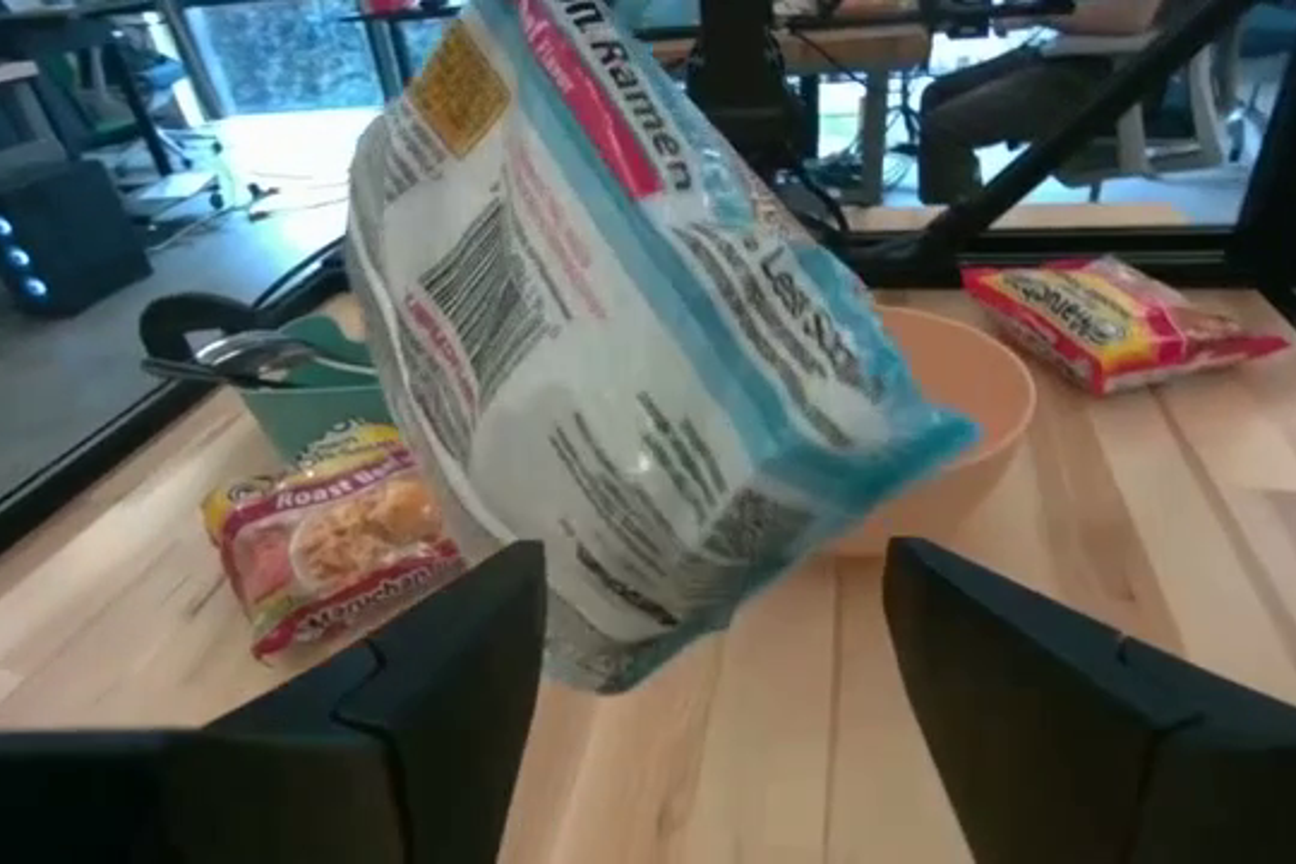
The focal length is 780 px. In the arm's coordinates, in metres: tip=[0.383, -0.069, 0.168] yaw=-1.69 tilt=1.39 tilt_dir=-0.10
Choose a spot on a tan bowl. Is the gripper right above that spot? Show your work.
Tan bowl: at (970, 370)
Where the gripper would land: (729, 575)
Error right in the picture ~ 0.127 m
Error up in the picture ~ 0.244 m
Picture right, in the arm's axes = (cos(yaw), sin(yaw)) = (cos(-1.69), sin(-1.69)) = (-0.119, -0.993)
Picture up, in the arm's axes = (-sin(yaw), cos(yaw)) = (0.993, -0.119)
Move = error right * picture right + error up * picture up = 0.127 * (-0.119, -0.993) + 0.244 * (0.993, -0.119) = (0.227, -0.155) m
Target = tip + move = (0.383, -0.069) + (0.227, -0.155) = (0.610, -0.224) m
Distance to move = sqrt(0.227**2 + (-0.155)**2) = 0.275 m
Lined up (within 0.02 m)? 0.275 >= 0.02, so no
